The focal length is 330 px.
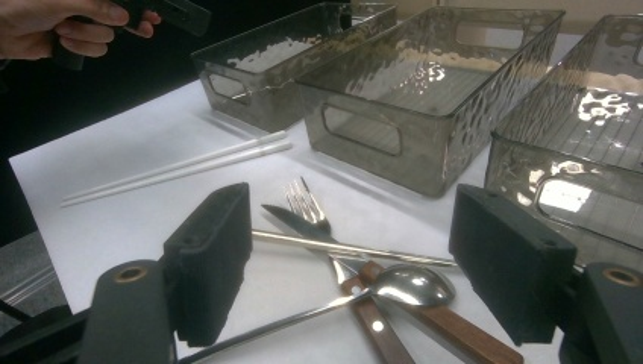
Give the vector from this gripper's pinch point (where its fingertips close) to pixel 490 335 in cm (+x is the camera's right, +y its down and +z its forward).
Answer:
(8.0, 7.4, 5.9)

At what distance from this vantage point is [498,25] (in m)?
0.394

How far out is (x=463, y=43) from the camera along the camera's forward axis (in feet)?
1.425

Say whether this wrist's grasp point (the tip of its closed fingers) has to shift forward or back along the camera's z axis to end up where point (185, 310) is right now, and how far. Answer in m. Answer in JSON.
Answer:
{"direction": "back", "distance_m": 0.043}

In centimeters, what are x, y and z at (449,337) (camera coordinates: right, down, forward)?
(6.9, 8.3, 17.6)

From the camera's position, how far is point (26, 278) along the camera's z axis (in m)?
1.196

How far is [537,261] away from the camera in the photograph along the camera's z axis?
6.5cm

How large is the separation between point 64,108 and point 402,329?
1.129 m

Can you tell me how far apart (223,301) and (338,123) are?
0.864 ft

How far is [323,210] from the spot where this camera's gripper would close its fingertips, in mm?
167

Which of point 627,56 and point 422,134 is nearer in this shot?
point 422,134

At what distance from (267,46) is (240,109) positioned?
0.154m

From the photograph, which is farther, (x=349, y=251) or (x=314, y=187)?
(x=314, y=187)

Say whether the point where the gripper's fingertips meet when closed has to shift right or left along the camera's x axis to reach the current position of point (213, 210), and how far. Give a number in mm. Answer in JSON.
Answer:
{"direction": "left", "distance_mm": 36}

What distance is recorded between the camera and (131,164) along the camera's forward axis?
15.10 inches

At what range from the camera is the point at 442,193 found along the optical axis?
0.872ft

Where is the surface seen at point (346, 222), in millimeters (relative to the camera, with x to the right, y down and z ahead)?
(20, 32, 264)

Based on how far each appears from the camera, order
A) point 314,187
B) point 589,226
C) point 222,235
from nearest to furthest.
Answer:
1. point 222,235
2. point 589,226
3. point 314,187

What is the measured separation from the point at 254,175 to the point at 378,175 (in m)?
0.124

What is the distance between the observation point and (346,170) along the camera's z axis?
316 mm

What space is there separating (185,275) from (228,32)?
4.125 feet

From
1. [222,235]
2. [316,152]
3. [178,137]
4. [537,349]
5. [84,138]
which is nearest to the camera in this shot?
[222,235]

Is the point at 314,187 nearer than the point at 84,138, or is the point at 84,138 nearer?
the point at 314,187

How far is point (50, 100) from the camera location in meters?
0.922

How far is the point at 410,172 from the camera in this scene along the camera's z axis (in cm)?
26.8

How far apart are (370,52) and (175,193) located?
0.262 meters

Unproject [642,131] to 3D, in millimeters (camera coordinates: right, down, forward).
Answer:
(288, -46, 294)
